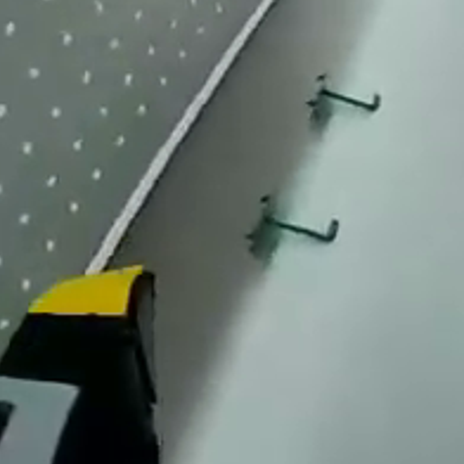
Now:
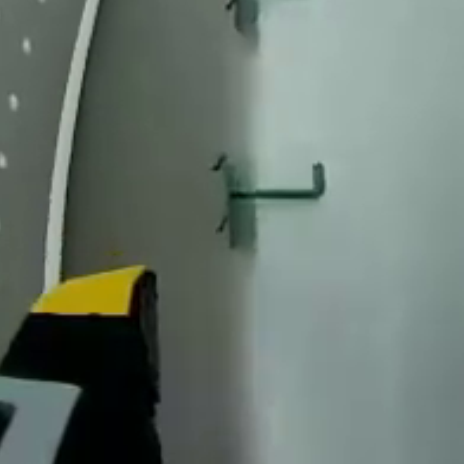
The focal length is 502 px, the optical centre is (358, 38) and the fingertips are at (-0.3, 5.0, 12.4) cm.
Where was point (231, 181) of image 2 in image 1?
[268, 211]
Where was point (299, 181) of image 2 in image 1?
[318, 226]
